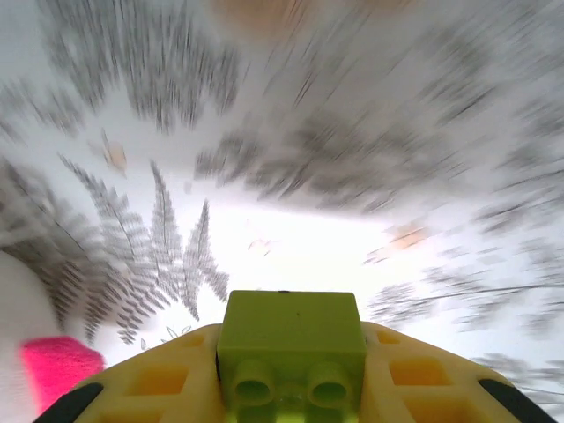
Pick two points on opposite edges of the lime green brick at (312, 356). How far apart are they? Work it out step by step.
Physical span ≈ 3.1 cm
Edge pixels: (218, 356), (365, 356)
Span in the image = 365 − 218 = 147 px
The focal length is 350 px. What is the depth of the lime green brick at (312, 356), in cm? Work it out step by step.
Depth = focal length × physical span / span in the image = 350 × 3.1 / 147 = 7.4 cm
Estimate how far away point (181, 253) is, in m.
0.159
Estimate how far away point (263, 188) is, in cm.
14.4
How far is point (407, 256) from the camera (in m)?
0.144
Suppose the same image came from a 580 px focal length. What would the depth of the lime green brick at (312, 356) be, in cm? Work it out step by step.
Depth = focal length × physical span / span in the image = 580 × 3.1 / 147 = 12.2 cm
